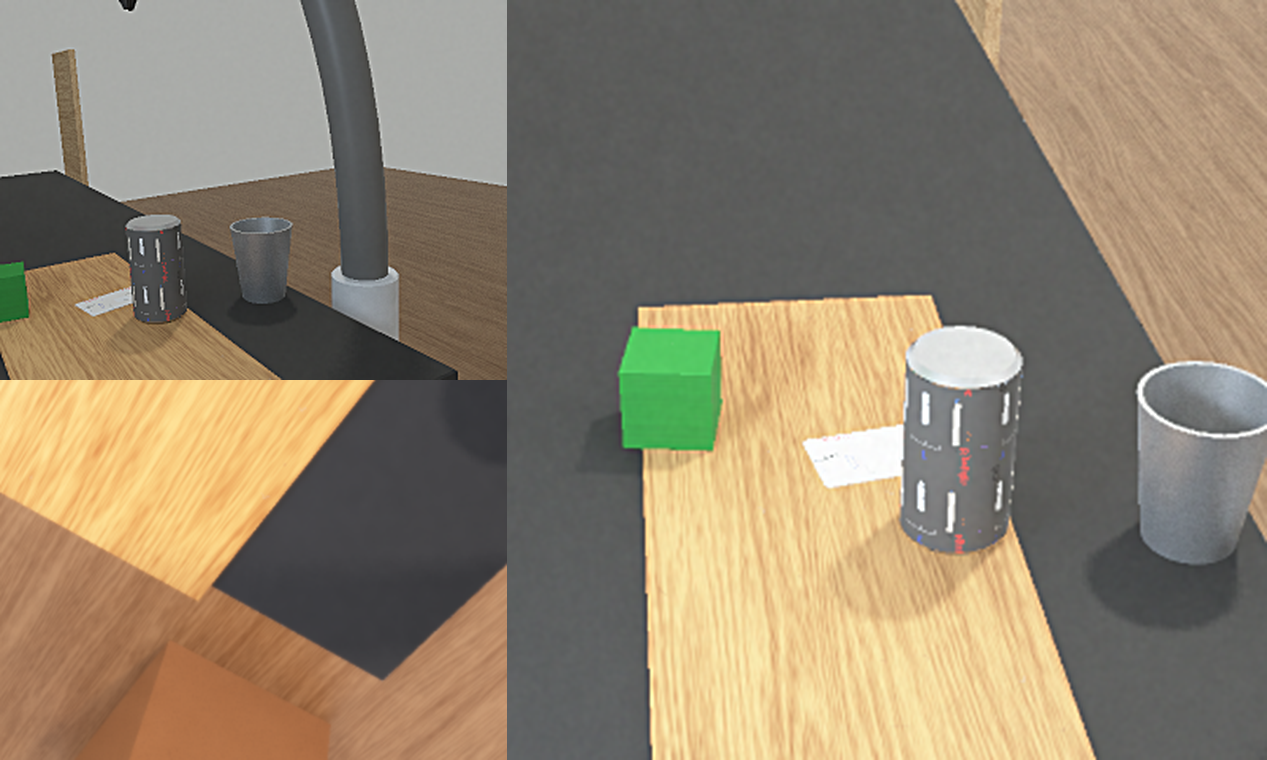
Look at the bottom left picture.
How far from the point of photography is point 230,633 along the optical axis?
5.792 ft

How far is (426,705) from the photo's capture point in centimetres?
181.2

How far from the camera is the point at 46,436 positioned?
0.548 meters

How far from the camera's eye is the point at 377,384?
493mm

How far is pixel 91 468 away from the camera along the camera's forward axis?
1.830 feet

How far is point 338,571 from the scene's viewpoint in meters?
0.583

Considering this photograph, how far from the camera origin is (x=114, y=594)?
174.5cm

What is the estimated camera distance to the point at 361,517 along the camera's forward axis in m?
0.553

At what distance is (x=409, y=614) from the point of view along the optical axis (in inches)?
23.50
